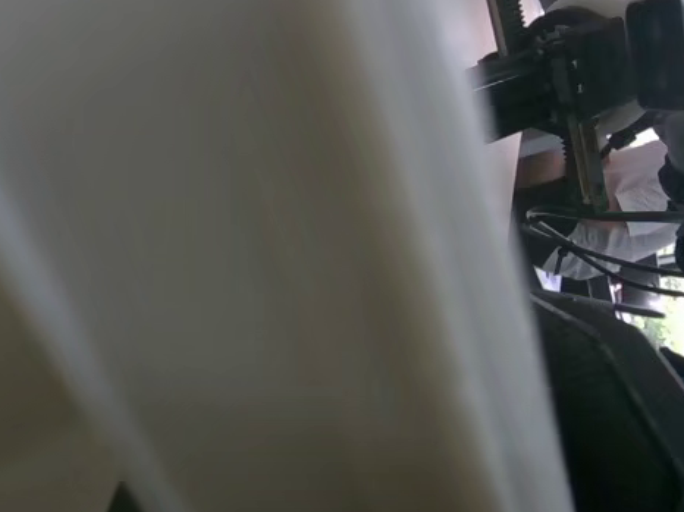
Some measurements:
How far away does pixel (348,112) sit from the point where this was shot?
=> roughly 6.9cm
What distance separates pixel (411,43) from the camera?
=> roughly 6.6cm
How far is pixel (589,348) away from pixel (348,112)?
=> roughly 4.1cm
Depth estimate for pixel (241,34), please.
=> roughly 6.6cm
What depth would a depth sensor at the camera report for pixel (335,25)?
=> roughly 6.3cm
